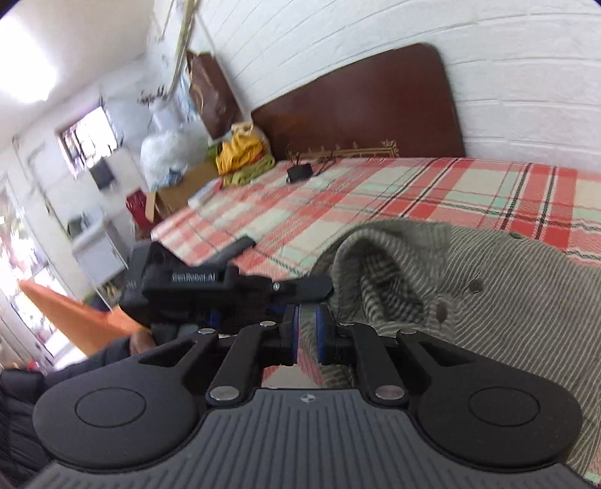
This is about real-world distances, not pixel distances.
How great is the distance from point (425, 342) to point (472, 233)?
185mm

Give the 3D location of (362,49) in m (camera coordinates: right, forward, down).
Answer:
(0.124, 0.524, -0.445)

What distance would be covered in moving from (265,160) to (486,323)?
40.42 inches

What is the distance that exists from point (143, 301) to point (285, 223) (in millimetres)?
387

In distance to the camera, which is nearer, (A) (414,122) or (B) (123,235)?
(A) (414,122)

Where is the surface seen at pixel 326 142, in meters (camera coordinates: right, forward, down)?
(0.055, 0.821, -0.308)

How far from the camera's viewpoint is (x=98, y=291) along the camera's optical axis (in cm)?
187.1

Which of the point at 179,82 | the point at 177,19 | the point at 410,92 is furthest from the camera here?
the point at 179,82

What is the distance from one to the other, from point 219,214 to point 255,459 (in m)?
0.86

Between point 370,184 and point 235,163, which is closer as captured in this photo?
point 370,184

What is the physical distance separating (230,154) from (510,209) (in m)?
0.97

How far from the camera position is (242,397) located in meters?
0.05

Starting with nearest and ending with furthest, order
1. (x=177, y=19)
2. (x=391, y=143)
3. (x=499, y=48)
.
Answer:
1. (x=499, y=48)
2. (x=391, y=143)
3. (x=177, y=19)

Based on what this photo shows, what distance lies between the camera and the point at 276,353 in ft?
0.29

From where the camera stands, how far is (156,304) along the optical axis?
0.20 m

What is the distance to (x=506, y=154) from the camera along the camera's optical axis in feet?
1.38

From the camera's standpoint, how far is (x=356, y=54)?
1.797ft

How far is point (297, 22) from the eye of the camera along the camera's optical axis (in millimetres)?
592

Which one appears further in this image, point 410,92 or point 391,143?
point 391,143

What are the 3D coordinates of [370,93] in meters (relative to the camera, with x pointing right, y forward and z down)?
(0.146, 0.580, -0.351)

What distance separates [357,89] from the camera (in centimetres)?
60.4

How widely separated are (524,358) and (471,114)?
1.590 feet

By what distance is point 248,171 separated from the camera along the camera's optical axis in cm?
104.2
